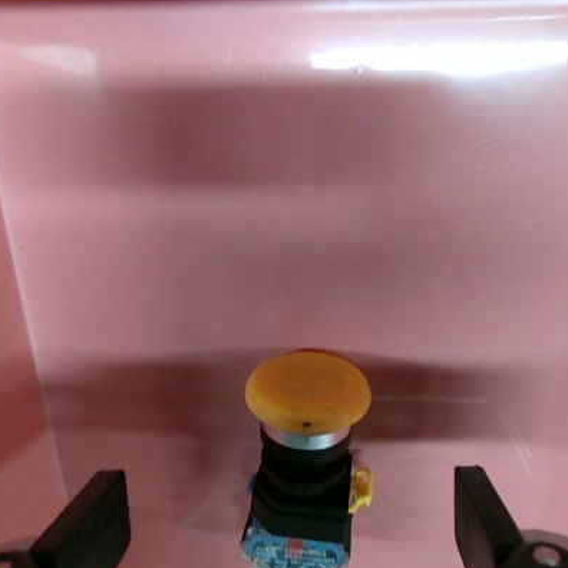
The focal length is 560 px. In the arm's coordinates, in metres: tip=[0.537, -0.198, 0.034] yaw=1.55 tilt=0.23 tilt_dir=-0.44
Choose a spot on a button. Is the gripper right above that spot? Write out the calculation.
Button: pixel (300, 471)
Spot straight below the gripper: (297, 458)
Offset right in the picture ≈ 0.001 m
Offset up in the picture ≈ -0.006 m
Picture right, in the arm's axes = (cos(yaw), sin(yaw)) = (cos(1.55), sin(1.55)) = (0.021, 1.000)
Picture up, in the arm's axes = (-sin(yaw), cos(yaw)) = (-1.000, 0.021)
Move = offset right × picture right + offset up × picture up = 0.001 × (0.021, 1.000) + (-0.006) × (-1.000, 0.021) = (0.006, 0.001) m
Goal = tip + move = (0.537, -0.198) + (0.006, 0.001) = (0.543, -0.197) m
Distance to move = √(0.006² + 0.001²) = 0.006 m
Lined up (within 0.02 m)? 0.006 < 0.02, so yes
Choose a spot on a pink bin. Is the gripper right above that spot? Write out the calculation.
Pink bin: pixel (340, 191)
Spot straight below the gripper: (297, 458)
Offset right in the picture ≈ 0.012 m
Offset up in the picture ≈ 0.079 m
Picture right, in the arm's axes = (cos(yaw), sin(yaw)) = (cos(1.55), sin(1.55)) = (0.021, 1.000)
Picture up, in the arm's axes = (-sin(yaw), cos(yaw)) = (-1.000, 0.021)
Move = offset right × picture right + offset up × picture up = 0.012 × (0.021, 1.000) + 0.079 × (-1.000, 0.021) = (-0.079, 0.014) m
Goal = tip + move = (0.537, -0.198) + (-0.079, 0.014) = (0.458, -0.184) m
Distance to move = √((-0.079)² + 0.014²) = 0.080 m
Lined up (within 0.02 m)? 0.080 ≥ 0.02, so no
